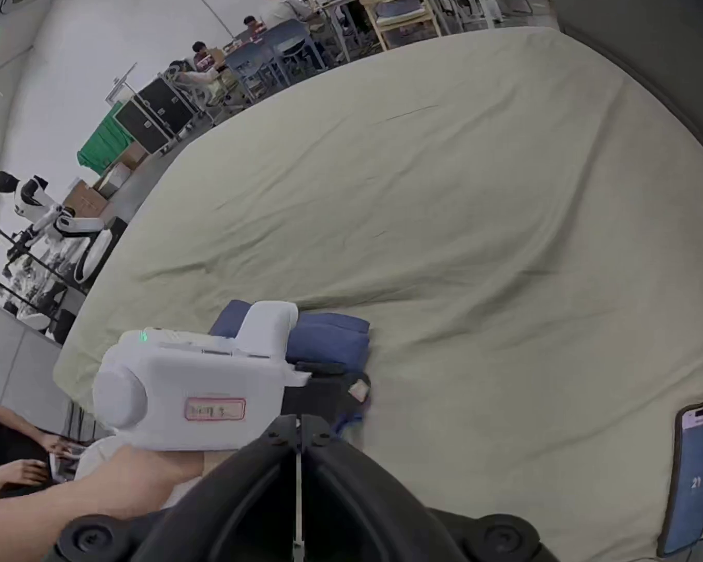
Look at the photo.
Please tell me the depth of point 355,335 as seen from the camera. I need it in inches. No need to be exact. Use a full sentence.
The range from the camera to point 355,335 is 12 inches.
For this image, determine the depth of point 234,138. I need it in inches. No need to be exact. Use a full sentence.
The depth at point 234,138 is 41 inches.
How far into the scene is point 121,395, counting from the camera? I need it in inches. No need to be exact. Use a full sentence.
The distance between the lens and point 121,395 is 4 inches.
How far from the camera would you say point 315,215 is? I need it in inches. No need to be exact. Use a full sentence.
The range from the camera to point 315,215 is 20 inches.
